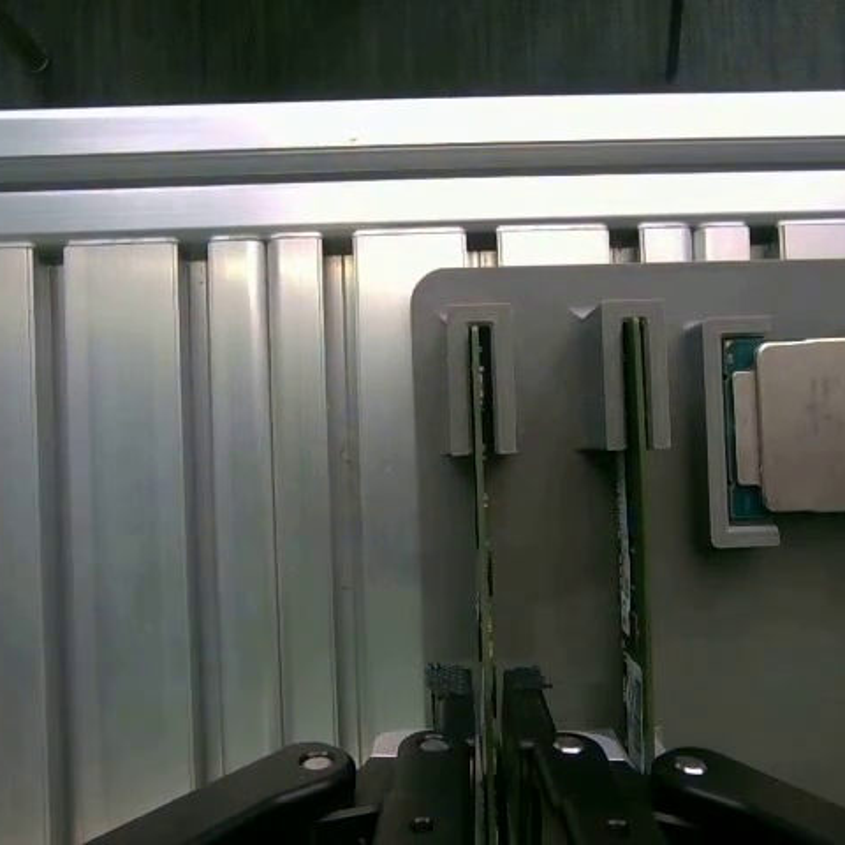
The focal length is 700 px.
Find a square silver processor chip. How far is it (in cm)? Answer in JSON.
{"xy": [835, 425], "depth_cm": 17.1}
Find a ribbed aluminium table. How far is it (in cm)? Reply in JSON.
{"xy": [118, 527], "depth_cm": 18.7}
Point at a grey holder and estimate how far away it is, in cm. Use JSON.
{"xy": [805, 652], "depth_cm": 18.4}
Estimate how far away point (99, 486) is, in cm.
18.7
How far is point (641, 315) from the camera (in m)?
0.161
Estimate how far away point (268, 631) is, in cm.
18.8
